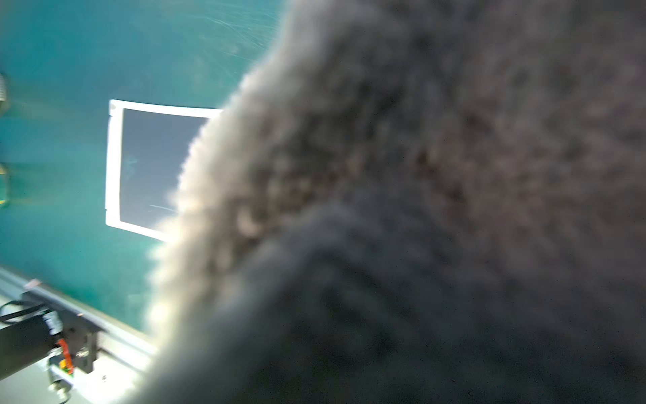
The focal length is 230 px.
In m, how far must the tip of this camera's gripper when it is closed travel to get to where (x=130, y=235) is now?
0.335

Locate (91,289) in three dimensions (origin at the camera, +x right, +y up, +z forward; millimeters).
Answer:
(-349, -141, 341)

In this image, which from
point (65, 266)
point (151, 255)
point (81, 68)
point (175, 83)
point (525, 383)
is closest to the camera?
point (525, 383)

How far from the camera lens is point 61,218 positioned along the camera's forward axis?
0.359 meters

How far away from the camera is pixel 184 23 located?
25.8cm

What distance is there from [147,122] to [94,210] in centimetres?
16.2

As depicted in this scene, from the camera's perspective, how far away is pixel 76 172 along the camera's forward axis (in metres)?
0.340

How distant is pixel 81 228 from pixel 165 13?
0.314 m

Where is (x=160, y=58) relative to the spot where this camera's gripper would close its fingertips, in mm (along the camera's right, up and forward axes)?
(-197, 197, 177)

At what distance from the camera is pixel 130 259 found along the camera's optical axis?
1.008ft

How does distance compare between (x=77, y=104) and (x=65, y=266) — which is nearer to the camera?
(x=77, y=104)

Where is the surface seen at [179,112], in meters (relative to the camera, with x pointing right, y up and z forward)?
(-0.170, 0.084, 0.266)

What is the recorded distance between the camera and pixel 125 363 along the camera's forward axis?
12.70 inches

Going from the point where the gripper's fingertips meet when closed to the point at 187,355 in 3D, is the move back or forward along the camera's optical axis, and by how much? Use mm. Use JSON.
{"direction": "back", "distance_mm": 52}

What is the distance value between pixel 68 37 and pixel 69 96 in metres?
0.078

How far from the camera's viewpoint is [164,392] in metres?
0.040

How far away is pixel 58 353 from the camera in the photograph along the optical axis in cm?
34.2

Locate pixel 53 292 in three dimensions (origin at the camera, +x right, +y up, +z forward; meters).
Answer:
(-0.448, -0.160, 0.377)

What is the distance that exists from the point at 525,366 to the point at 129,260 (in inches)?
16.05

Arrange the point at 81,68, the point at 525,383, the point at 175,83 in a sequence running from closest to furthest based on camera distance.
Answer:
the point at 525,383
the point at 175,83
the point at 81,68

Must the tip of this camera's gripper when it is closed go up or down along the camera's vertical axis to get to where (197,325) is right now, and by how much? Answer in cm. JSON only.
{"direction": "up", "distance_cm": 2.5}

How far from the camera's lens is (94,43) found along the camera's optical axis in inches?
12.32

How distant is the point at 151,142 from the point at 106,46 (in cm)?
14.8

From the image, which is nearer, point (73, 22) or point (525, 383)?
point (525, 383)

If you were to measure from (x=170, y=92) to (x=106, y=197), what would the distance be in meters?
0.177

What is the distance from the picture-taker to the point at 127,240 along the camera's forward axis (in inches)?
12.10
